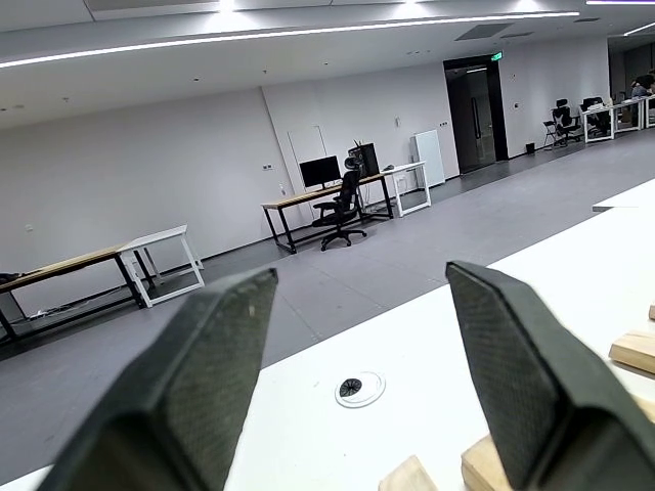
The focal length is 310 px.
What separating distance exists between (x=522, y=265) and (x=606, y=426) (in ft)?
1.897

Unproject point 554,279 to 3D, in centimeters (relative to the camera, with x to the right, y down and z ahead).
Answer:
(32.9, 2.8, 48.0)

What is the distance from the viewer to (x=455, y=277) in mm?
91

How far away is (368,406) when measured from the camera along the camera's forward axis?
32.8cm

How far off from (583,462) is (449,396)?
0.296 meters

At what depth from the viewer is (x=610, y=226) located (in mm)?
623

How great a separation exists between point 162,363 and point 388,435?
0.285 meters

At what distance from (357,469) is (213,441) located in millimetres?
247

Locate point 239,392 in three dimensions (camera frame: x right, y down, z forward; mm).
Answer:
(-25, 32, 75)

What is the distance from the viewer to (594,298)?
411 millimetres

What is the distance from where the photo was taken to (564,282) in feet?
1.533

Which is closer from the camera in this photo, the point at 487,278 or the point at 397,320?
the point at 487,278

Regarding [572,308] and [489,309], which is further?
[572,308]

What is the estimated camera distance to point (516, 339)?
6.1 cm

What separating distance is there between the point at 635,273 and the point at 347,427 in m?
0.458

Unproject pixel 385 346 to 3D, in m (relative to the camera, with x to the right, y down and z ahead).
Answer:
(0.060, 0.115, 0.419)

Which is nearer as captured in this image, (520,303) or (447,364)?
(520,303)

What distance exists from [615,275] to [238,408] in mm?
567

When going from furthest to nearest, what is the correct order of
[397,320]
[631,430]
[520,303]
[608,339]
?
[397,320] > [608,339] > [520,303] > [631,430]

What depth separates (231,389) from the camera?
71 mm

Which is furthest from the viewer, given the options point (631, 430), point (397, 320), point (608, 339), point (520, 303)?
point (397, 320)

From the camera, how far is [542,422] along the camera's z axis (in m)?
0.055

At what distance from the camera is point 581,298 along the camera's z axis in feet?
1.373
